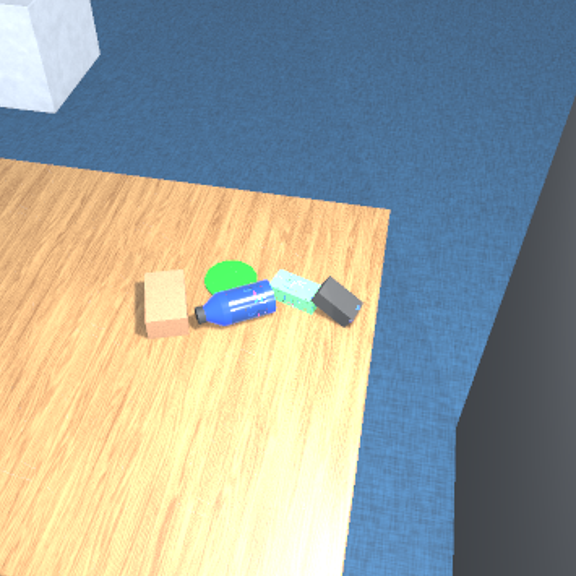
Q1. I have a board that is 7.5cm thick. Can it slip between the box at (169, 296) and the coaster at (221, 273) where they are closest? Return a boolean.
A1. false

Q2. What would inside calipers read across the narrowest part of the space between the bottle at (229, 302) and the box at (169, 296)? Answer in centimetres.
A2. 1.2

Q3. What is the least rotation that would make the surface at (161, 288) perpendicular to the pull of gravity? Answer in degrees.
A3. 0

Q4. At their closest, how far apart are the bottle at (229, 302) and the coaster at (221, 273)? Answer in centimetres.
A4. 1.5

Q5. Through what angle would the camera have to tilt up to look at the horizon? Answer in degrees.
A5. 48

